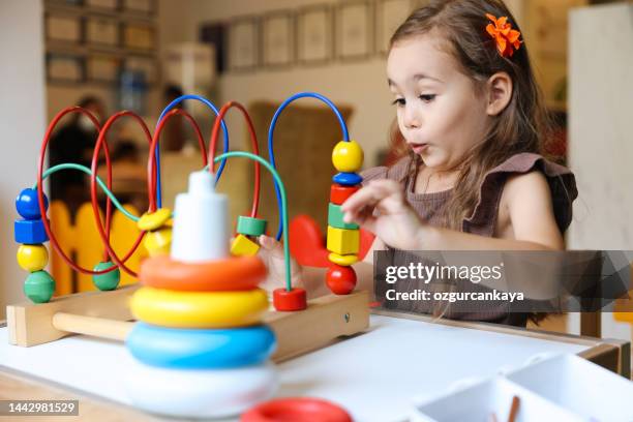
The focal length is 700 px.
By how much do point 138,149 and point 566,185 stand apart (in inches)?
163

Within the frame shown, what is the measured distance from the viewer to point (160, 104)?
18.7 ft

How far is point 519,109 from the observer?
3.27ft

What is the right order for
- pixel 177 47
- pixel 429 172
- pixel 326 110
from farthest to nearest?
1. pixel 177 47
2. pixel 326 110
3. pixel 429 172

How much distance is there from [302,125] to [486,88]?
2018 mm

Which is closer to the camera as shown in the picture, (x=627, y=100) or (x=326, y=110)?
(x=627, y=100)

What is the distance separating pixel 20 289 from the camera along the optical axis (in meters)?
2.13

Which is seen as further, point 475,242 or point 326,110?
point 326,110

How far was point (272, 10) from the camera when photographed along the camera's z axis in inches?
210

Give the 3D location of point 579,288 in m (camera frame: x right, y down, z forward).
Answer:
(0.31, 0.09, 0.83)

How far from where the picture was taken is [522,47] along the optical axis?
39.6 inches

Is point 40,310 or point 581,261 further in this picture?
point 581,261

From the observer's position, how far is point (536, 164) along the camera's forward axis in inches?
34.0

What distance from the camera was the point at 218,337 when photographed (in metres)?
0.44

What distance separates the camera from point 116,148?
178 inches

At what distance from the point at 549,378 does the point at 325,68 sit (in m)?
4.60

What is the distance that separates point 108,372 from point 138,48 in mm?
5294

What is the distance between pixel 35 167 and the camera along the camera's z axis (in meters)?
2.13

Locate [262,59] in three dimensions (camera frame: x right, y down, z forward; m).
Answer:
(-0.42, -1.16, 5.40)

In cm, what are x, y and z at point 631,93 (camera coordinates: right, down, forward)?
(88, -33, 197)

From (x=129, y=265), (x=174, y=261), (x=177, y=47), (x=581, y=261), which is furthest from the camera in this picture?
(x=177, y=47)

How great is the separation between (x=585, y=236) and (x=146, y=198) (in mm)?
2951

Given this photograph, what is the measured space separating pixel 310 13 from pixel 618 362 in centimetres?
476
